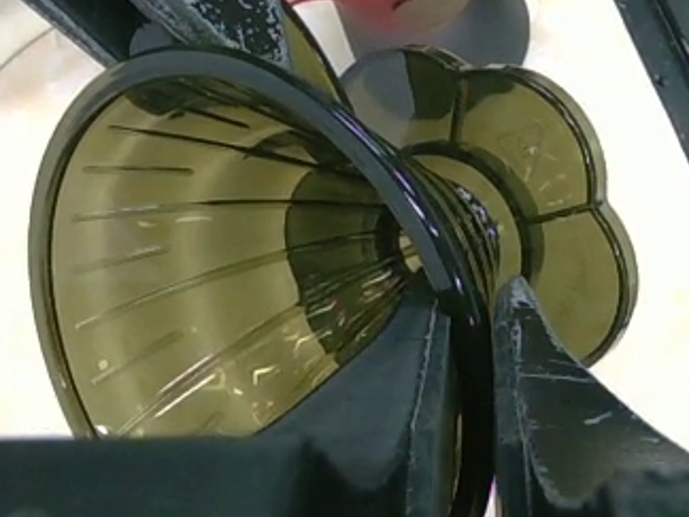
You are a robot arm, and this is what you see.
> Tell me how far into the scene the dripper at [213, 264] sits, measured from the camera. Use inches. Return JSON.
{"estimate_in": 7.6}
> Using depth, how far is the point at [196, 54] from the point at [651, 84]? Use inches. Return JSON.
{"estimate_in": 11.7}
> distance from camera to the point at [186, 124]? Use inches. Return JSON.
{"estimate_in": 6.4}
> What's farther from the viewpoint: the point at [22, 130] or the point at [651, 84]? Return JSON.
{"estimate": "point at [22, 130]"}
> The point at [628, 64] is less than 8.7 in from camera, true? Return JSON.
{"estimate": false}
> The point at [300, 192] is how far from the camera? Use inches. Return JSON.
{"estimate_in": 7.6}
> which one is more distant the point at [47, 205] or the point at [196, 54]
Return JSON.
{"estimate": "point at [47, 205]"}
